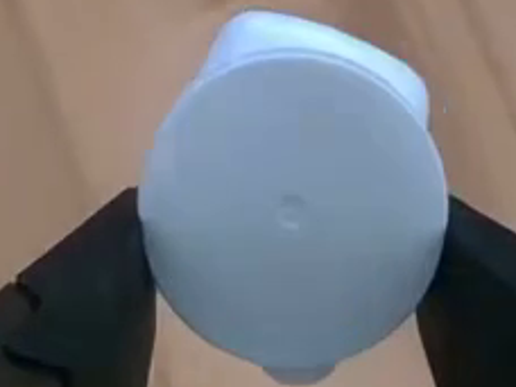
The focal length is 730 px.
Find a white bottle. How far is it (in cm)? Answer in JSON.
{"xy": [295, 186], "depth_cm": 9.2}
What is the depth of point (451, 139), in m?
0.282
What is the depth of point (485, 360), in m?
0.080
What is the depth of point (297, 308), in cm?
9.2
